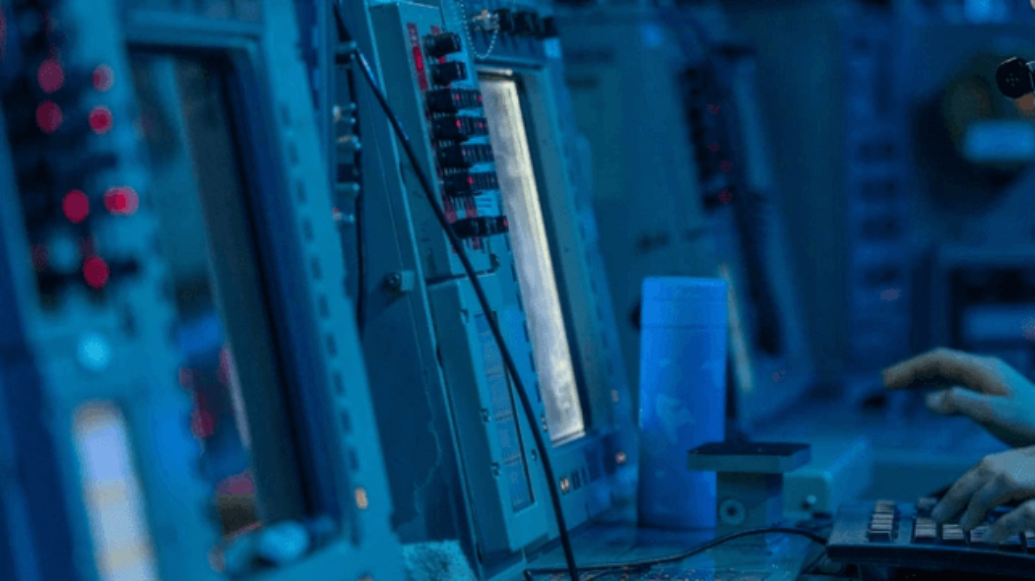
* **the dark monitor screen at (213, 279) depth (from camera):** 105 cm
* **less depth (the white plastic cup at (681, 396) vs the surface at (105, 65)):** The surface at (105, 65)
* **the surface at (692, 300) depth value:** 151 cm
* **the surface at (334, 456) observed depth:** 107 cm
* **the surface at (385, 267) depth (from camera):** 140 cm
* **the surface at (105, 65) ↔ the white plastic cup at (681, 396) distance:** 69 cm
